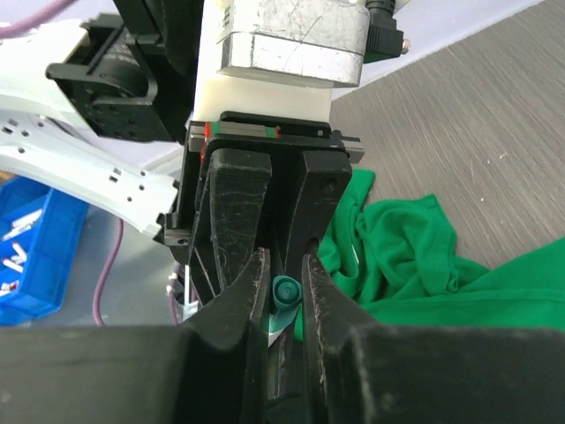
greater camera distance (pixel <531, 359>, pixel <164, 63>): pixel <164, 63>
pixel <364, 253> or pixel <459, 110> farther away: pixel <459, 110>
estimated depth of pixel <61, 89>: 227 mm
depth at pixel <280, 314>: 126 mm
pixel <429, 207> camera depth: 413 mm
dist pixel <459, 110> to pixel <429, 207>: 147 mm
